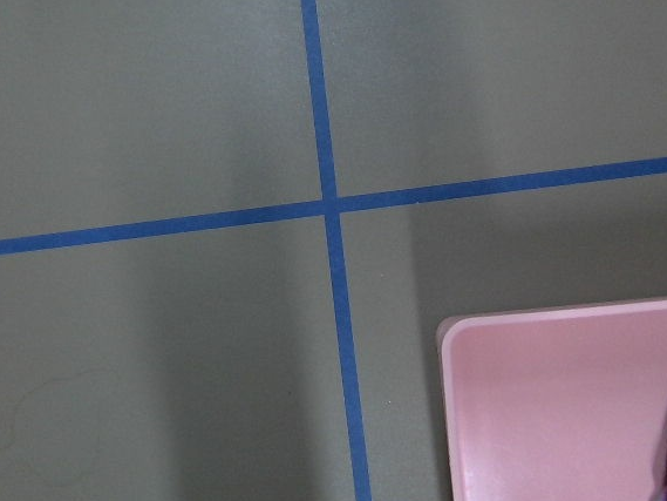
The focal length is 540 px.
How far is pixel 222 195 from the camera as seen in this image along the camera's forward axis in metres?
0.36

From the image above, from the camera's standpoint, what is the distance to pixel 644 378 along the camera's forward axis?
33.4 cm

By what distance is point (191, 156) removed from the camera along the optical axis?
36.0 cm

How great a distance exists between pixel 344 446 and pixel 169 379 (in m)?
0.12

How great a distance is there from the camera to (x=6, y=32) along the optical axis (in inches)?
14.62

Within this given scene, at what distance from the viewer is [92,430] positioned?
35.9 cm

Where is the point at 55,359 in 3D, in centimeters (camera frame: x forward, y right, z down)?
(36.3, -18.5, 7.3)

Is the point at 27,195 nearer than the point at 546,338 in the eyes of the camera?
No

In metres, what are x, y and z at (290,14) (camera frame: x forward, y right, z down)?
(0.358, -0.029, -0.157)

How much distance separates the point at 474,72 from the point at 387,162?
0.08m

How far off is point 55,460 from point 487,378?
0.29 metres

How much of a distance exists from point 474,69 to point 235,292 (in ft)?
0.70

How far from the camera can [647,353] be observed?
334mm

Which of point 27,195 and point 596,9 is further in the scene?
point 27,195

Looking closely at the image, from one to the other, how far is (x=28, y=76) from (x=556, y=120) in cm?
35.4

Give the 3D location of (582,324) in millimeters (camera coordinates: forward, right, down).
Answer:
(337, 154, 46)

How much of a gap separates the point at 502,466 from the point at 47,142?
14.35 inches

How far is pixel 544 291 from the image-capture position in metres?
0.34

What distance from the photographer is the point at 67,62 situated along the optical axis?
0.37 meters

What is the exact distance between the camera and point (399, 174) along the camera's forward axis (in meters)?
0.35
